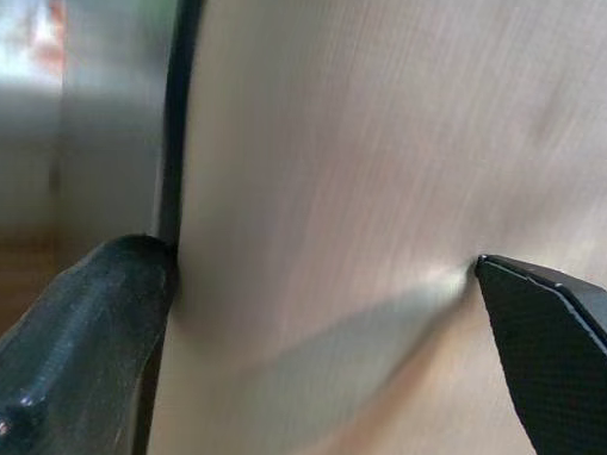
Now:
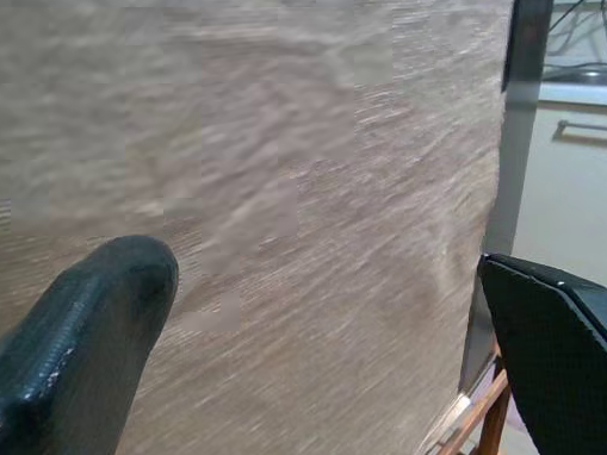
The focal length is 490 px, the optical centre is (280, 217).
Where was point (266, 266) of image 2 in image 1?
hidden
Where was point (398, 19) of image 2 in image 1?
out of view
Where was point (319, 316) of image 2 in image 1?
hidden
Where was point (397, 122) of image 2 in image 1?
out of view
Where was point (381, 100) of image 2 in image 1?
out of view
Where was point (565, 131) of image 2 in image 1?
out of view
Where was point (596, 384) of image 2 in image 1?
on the gripper
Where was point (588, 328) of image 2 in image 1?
on the gripper
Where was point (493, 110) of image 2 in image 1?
out of view
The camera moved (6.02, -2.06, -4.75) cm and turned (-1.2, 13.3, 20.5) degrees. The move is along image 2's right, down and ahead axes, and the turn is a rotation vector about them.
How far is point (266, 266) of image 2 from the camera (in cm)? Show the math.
Match in image 1: hidden, so can't triangulate
Depth by eye ~ 19.1 cm
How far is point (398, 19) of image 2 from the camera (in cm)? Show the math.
Match in image 1: out of view, so can't triangulate
Depth by eye ~ 20.9 cm
